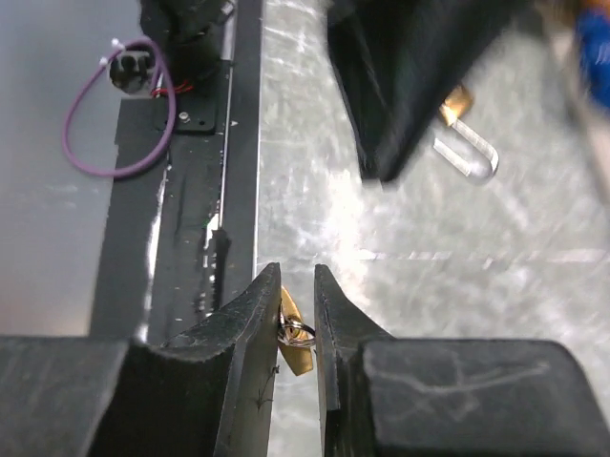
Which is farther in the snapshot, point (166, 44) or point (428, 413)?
point (166, 44)

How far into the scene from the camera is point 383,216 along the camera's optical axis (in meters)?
0.423

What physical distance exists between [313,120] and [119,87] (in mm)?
241

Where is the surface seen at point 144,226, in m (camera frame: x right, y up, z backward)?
(-0.170, 0.002, -0.400)

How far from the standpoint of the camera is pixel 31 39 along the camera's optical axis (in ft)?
1.587

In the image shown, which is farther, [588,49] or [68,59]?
[68,59]

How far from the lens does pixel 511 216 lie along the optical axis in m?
0.432

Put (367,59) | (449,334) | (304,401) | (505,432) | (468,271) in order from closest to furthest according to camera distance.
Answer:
1. (505,432)
2. (367,59)
3. (304,401)
4. (449,334)
5. (468,271)

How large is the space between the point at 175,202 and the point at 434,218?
29.1 centimetres

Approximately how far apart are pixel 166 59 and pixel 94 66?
116mm

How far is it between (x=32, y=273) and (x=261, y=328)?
1.274 ft

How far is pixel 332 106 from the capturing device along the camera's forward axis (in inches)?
18.69

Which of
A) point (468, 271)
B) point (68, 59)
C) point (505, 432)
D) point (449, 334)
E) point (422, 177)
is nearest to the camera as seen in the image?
point (505, 432)

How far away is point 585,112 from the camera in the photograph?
1.553 feet

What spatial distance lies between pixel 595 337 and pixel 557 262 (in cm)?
8.4

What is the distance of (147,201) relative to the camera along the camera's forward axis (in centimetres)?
41.0

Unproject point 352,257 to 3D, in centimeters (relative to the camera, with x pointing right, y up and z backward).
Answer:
(5.1, -3.1, -40.4)

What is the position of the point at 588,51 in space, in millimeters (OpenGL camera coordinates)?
(327, 204, -422)

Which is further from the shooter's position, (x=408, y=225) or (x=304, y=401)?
(x=408, y=225)

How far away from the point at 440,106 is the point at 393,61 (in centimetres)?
2.7

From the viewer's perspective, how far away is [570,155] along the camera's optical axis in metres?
0.468

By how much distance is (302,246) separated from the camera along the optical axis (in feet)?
1.330

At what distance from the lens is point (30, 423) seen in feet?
0.099
